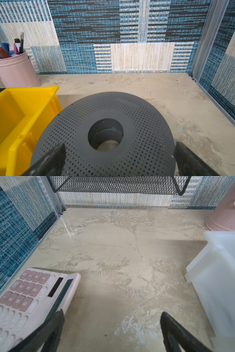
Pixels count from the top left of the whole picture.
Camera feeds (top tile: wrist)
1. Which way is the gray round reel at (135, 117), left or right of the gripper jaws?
right
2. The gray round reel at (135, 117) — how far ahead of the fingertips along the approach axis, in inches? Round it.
4
